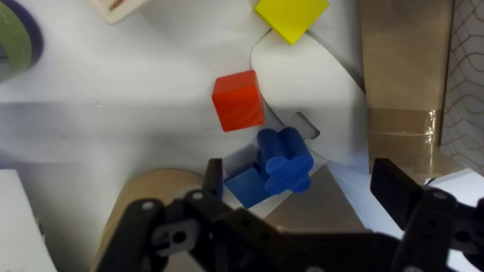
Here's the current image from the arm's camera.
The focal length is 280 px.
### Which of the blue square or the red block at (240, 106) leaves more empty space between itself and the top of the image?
the blue square

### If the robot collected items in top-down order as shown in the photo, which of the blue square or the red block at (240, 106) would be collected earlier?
the red block

